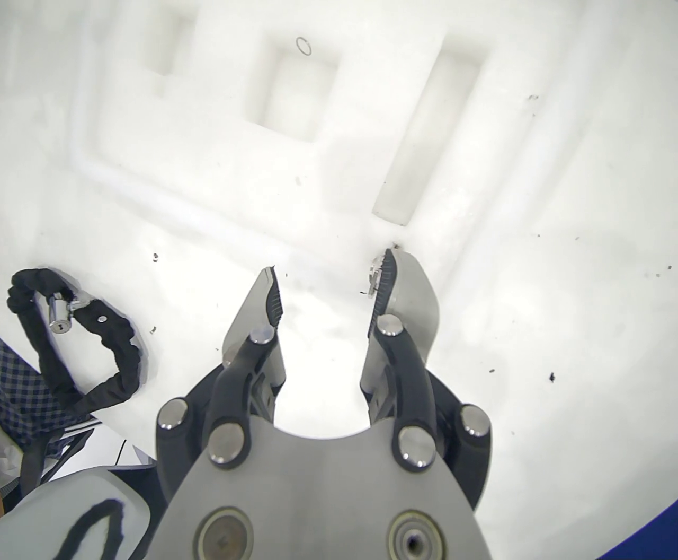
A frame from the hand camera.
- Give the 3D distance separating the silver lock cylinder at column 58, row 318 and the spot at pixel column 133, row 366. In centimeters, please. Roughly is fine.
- Just about 9 cm.
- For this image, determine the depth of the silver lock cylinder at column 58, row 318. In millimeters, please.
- Its depth is about 237 mm.
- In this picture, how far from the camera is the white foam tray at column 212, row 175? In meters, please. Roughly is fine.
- Estimated at 0.19 m.
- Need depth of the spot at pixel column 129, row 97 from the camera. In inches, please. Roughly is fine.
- About 7 in.
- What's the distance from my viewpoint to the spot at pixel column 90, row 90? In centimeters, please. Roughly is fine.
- The depth is 19 cm.
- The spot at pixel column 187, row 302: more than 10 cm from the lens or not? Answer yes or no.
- yes
